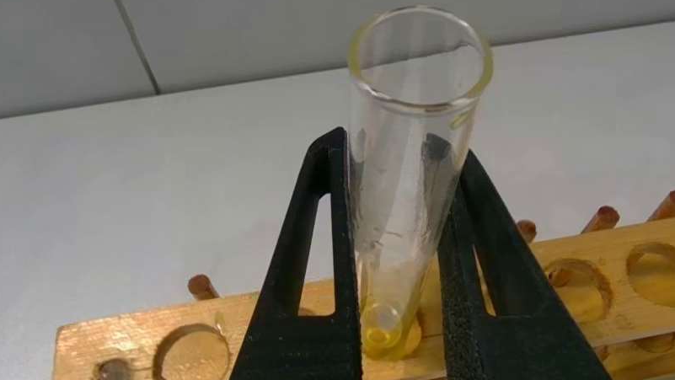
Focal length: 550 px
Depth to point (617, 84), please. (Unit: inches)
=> It's 13.3 inches away.
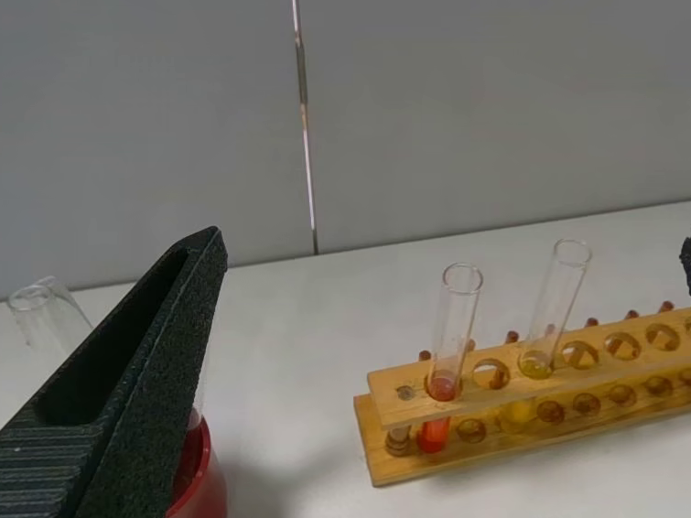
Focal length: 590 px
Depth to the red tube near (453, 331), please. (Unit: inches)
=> It's 11.4 inches away.
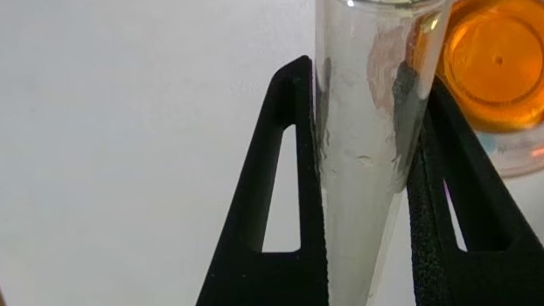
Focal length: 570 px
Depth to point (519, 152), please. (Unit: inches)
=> It's 10.5 inches away.
